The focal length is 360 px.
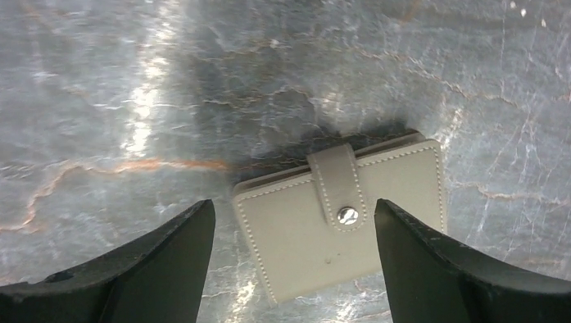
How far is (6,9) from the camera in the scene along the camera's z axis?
0.467 ft

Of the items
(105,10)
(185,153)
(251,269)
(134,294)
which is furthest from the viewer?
(251,269)

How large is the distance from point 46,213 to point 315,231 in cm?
13.4

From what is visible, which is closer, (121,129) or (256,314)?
(121,129)

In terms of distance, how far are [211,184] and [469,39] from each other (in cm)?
14.6

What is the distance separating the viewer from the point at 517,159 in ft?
0.655

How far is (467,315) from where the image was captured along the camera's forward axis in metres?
0.069

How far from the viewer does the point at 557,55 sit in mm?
177

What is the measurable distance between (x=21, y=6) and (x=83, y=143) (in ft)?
0.192

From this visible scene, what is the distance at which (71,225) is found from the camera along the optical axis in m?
0.182

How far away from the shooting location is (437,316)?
0.084 m

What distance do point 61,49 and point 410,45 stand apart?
15.3 cm

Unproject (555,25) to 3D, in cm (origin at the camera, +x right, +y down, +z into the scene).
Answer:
(13.5, -6.8, 17.1)

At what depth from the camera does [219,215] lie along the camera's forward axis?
19.0 centimetres

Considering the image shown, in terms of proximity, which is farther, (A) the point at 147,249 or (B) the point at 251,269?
(B) the point at 251,269

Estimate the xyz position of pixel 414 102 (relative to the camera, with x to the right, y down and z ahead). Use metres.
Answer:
(0.065, -0.030, 0.178)

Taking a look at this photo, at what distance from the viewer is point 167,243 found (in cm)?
9.9

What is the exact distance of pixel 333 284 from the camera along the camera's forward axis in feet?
0.653

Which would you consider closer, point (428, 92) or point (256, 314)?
point (428, 92)

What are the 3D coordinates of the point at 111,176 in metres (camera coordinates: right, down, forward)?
(-0.084, 0.007, 0.174)

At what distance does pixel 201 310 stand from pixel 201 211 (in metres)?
0.111

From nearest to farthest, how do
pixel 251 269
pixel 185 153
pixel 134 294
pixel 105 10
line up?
pixel 134 294, pixel 105 10, pixel 185 153, pixel 251 269

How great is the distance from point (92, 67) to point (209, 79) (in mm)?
49
